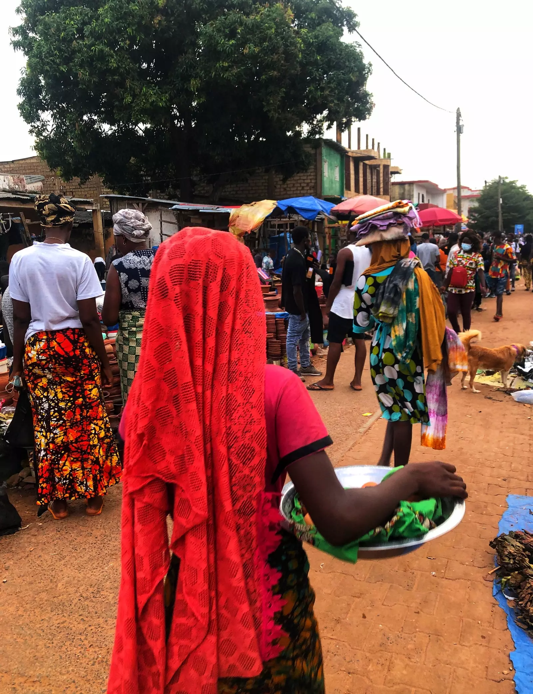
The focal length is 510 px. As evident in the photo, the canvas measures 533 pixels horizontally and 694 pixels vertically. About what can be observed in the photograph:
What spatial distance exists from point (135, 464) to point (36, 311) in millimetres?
2647

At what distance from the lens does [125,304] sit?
3869mm

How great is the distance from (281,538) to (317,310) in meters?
6.57

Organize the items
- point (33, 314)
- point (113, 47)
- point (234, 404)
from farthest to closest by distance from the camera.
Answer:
point (113, 47), point (33, 314), point (234, 404)

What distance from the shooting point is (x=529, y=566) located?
9.07ft

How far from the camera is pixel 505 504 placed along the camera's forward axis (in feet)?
12.0

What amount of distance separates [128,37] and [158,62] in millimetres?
1555

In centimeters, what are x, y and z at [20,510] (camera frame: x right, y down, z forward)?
(-186, 123, 388)

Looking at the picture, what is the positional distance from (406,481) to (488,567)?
84.8 inches

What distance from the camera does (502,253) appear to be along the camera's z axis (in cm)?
1230

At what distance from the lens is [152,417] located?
1124 millimetres

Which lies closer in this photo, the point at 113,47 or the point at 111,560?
the point at 111,560

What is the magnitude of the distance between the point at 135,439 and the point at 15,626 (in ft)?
7.13

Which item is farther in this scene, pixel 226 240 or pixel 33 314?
pixel 33 314

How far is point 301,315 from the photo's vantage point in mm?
6988

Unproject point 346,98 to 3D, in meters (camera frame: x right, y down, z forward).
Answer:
(2.79, -8.67, 17.95)

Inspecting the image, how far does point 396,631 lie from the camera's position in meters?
2.52

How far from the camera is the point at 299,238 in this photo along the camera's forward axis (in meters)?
6.89

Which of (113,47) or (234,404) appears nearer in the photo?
(234,404)

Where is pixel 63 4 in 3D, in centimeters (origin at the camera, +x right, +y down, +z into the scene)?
(-628, -1057, 1588)

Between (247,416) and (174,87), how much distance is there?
16.8 m

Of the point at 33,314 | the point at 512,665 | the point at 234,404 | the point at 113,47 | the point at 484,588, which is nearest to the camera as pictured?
the point at 234,404

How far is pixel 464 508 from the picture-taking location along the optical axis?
136 centimetres
